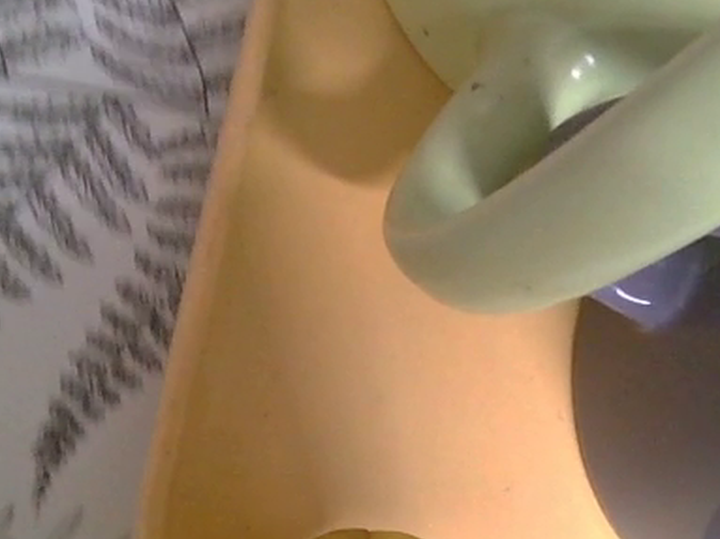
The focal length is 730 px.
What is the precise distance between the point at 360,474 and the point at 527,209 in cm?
5.6

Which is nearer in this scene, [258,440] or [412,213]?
[412,213]

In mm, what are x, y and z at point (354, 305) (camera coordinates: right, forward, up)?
(-1, 103, -5)

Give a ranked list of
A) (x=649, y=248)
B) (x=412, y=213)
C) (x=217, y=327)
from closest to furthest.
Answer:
(x=649, y=248) → (x=412, y=213) → (x=217, y=327)

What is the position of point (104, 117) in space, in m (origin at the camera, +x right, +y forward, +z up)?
(-0.033, 0.094, 0.020)

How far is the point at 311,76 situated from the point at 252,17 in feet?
0.037

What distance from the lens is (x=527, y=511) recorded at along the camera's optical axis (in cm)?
11.3

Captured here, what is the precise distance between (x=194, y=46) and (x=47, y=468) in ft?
0.191

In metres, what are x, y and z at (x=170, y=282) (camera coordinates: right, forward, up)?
(-0.025, 0.097, -0.002)

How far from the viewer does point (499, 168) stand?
8.1 cm

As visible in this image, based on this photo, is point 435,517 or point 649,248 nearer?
point 649,248

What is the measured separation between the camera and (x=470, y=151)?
8.1 centimetres

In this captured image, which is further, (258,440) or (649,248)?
(258,440)

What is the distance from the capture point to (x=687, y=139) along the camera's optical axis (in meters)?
0.051

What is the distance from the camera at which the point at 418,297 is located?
10.7 centimetres

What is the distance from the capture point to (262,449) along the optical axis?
99 mm

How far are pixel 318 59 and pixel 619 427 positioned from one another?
6.9 cm

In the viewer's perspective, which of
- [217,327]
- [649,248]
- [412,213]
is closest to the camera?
[649,248]

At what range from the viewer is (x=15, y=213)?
9.0 cm

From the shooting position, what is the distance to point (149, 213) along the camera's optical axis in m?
0.096

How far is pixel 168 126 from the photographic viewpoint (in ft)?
0.320

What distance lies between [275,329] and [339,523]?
29mm
